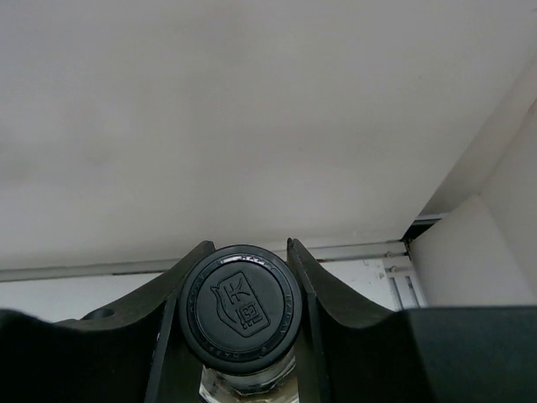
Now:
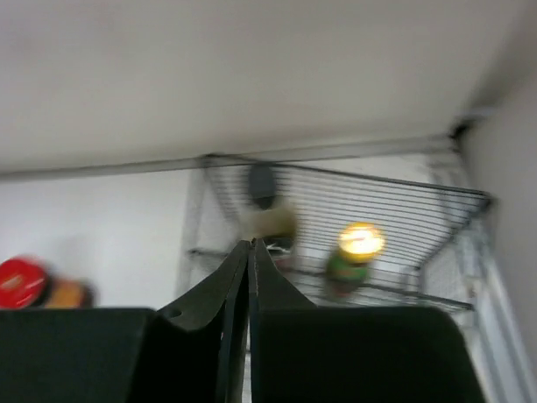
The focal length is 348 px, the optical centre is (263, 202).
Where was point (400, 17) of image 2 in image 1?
[361, 162]
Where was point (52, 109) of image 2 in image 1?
[28, 222]
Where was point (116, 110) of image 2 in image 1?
[95, 223]
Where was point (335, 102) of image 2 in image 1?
[304, 218]
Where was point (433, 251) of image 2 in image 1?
hidden
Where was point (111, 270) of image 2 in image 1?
hidden
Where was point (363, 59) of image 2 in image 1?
[329, 189]
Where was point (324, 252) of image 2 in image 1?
hidden
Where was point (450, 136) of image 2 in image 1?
[400, 241]
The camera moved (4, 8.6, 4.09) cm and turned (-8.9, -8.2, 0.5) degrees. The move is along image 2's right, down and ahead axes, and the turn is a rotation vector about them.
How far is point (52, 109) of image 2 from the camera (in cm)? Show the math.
Same point in image 1: (28, 222)
Lens distortion: small
Corrected for the turn = (28, 222) rotated by (8.9, 8.2, -0.5) degrees = (94, 170)
Shift in y = 170 - 109 = 61 px
Pixels from centre = 170 - 202 = -32 px
Depth = (focal length * move down - pixels from centre * move ahead) / shift = (348 * 8.6 - (-32) * 4.09) / 61 = (2992.8 - (-130.88)) / 61 = 3123.68 / 61 = 51.2 cm
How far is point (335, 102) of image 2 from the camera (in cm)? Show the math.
Same point in image 1: (304, 218)
Lens distortion: small
Corrected for the turn = (304, 218) rotated by (8.9, 8.2, -0.5) degrees = (356, 163)
Shift in y = 163 - 102 = 61 px
Pixels from centre = 163 - 202 = -39 px
Depth = (focal length * move down - pixels from centre * move ahead) / shift = (348 * 8.6 - (-39) * 4.09) / 61 = (2992.8 - (-159.51)) / 61 = 3152.31 / 61 = 51.7 cm
